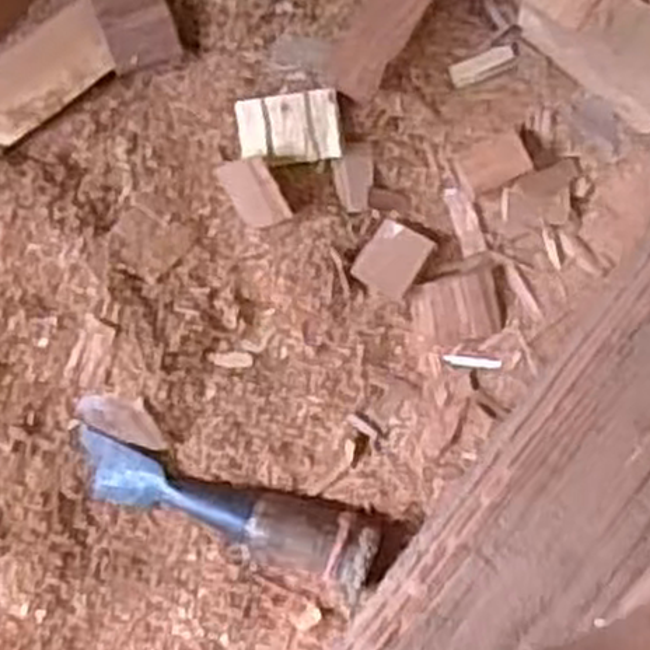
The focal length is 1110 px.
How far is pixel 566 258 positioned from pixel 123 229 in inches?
11.18

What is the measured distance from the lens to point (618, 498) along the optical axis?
62.5 centimetres

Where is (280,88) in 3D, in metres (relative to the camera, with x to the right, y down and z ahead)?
(-0.027, -0.146, 0.685)

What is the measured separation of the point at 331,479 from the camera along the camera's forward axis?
2.411 feet

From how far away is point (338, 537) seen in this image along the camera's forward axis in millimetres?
703

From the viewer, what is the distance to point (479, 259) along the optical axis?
715mm

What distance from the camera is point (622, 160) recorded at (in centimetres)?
71.7

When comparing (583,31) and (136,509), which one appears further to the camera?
(136,509)

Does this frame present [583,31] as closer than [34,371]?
Yes

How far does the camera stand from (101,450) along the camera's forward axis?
28.73 inches

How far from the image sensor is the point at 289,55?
0.68m

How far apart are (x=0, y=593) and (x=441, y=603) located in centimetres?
27.7

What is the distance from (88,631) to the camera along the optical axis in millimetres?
737

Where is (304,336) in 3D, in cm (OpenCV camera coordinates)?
(-1.3, 0.8, 72.1)

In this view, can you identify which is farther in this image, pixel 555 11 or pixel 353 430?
pixel 353 430

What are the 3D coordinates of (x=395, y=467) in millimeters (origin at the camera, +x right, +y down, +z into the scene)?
(47, 93, 731)

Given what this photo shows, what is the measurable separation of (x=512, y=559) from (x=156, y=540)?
0.787ft

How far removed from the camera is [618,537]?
0.63 meters

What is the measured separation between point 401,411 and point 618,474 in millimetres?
165

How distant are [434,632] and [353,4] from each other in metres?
0.38

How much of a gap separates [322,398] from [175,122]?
0.20 m
